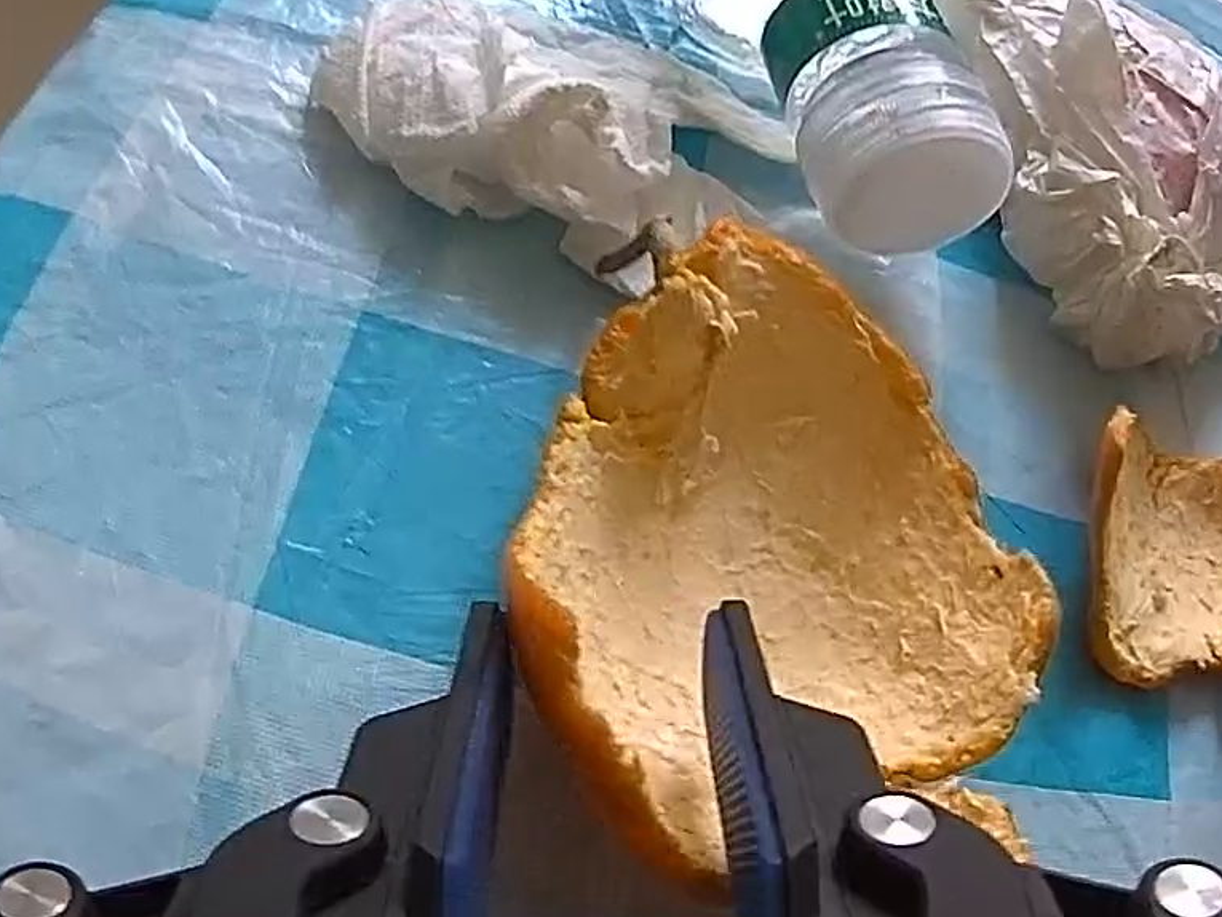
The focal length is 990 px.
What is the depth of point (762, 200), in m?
0.20
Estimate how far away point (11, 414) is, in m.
0.14
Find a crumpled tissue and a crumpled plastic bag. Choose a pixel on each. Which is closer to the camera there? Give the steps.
Crumpled tissue: at (475, 114), depth ≈ 16.9 cm
Crumpled plastic bag: at (1149, 178), depth ≈ 19.1 cm
Depths: 16.9 < 19.1
Closer: crumpled tissue
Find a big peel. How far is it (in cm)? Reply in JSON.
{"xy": [765, 513], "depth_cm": 13.0}
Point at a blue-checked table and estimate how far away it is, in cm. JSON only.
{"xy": [43, 465], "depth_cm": 13.4}
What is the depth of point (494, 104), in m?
0.17
